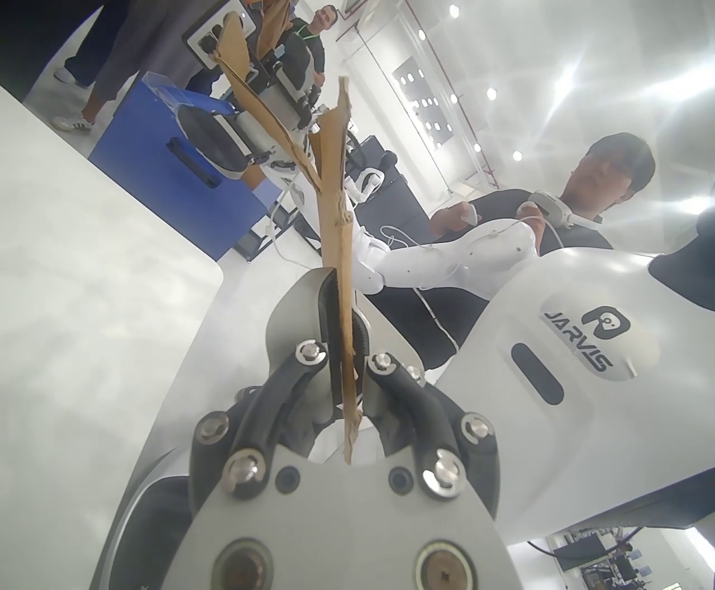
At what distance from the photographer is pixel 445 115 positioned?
588.3 cm

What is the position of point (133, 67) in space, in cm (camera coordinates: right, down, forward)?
(-100.5, -106.5, 113.9)

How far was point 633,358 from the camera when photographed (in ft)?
0.665

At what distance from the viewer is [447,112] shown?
5814 mm

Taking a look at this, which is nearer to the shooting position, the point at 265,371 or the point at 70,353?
the point at 70,353

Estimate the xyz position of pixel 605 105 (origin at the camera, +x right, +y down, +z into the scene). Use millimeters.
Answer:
(3617, -2645, 3369)

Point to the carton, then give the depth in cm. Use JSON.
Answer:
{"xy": [335, 222], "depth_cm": 11.8}

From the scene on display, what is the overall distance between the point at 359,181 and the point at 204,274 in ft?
9.901

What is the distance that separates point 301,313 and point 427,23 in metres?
7.170

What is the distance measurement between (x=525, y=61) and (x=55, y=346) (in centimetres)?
603.7

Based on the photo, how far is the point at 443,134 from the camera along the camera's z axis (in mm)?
6069

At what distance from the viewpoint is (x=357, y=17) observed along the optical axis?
17.410 feet

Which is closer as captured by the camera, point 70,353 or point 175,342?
point 70,353

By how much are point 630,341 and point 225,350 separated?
4.955 feet

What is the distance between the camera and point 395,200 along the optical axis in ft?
13.674

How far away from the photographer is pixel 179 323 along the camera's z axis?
0.477 m

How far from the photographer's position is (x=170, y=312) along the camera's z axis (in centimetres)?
47.3

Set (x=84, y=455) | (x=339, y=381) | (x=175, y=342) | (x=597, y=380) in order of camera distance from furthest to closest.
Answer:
(x=175, y=342) > (x=84, y=455) > (x=597, y=380) > (x=339, y=381)
